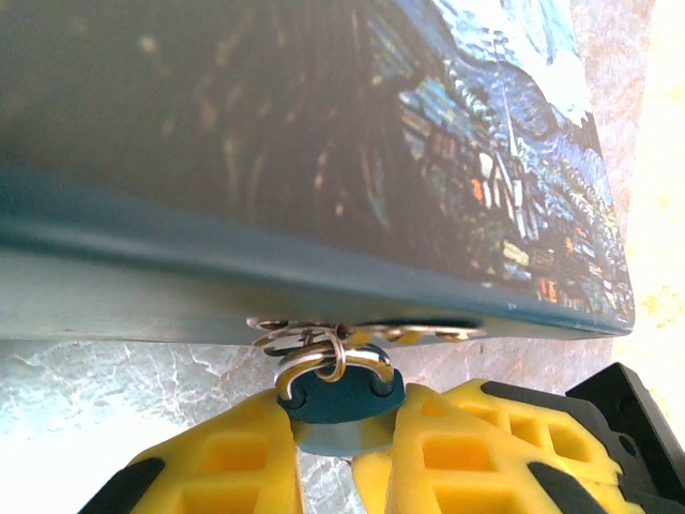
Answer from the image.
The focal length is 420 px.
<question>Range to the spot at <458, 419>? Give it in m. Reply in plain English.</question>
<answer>It's 0.076 m away.</answer>
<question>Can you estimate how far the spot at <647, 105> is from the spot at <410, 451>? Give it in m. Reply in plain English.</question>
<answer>It's about 0.704 m.</answer>
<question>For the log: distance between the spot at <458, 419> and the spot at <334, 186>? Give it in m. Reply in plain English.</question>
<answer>That's roughly 0.051 m.</answer>
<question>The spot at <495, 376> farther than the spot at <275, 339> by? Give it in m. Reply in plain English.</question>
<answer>Just about 0.228 m.</answer>
